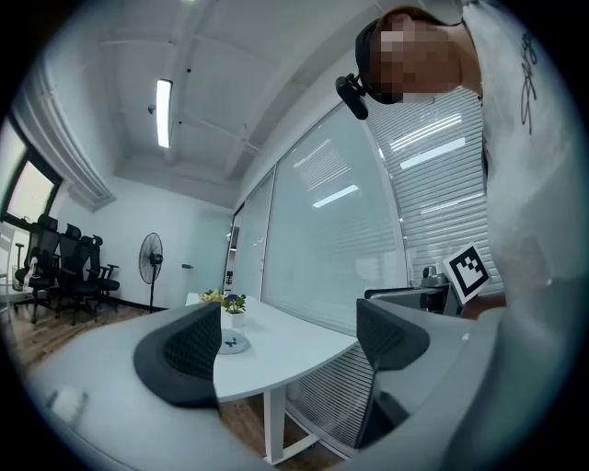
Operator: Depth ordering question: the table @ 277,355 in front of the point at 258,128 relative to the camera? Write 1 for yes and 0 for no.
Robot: 1
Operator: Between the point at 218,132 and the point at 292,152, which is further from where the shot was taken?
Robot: point at 218,132
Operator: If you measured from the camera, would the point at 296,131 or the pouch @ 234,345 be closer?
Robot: pouch @ 234,345
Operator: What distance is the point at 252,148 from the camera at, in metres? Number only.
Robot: 2.25
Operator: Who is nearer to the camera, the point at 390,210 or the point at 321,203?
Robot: point at 390,210
